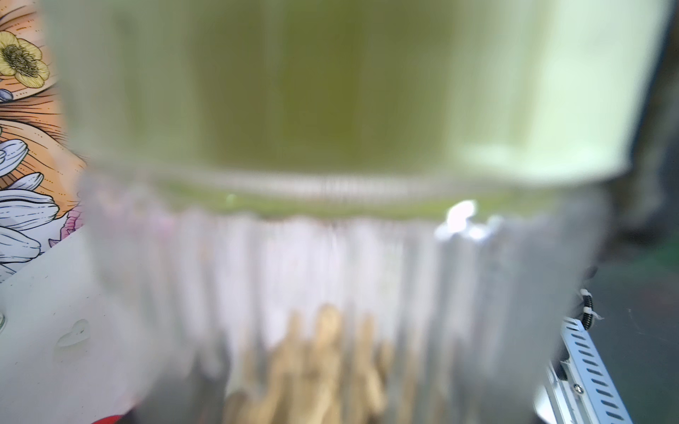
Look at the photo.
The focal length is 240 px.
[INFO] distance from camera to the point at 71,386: 0.278 m.
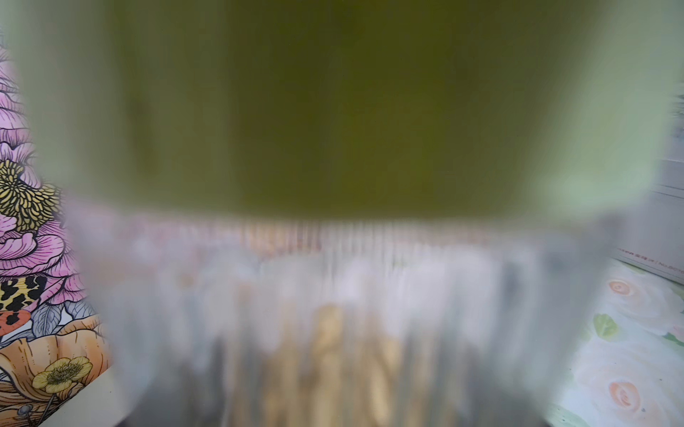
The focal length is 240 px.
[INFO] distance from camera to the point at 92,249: 0.378 m.
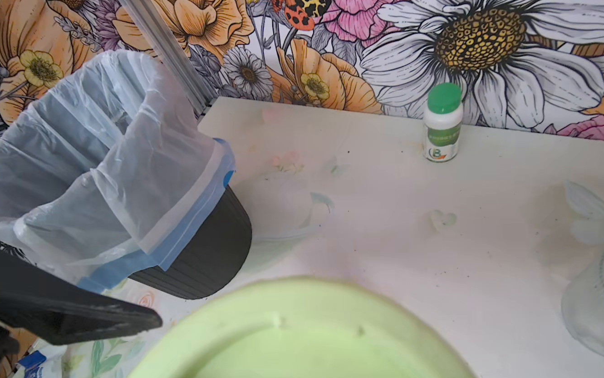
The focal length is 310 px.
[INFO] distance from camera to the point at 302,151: 0.586 m.
